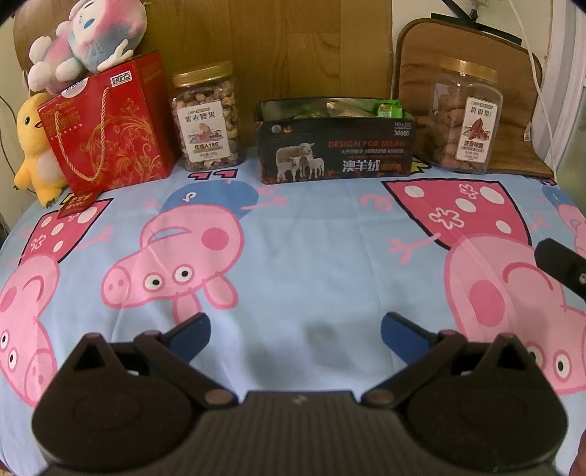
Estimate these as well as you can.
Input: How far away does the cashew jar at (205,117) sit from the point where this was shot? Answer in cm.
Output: 31.5 cm.
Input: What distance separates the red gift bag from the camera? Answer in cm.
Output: 28.9 cm.
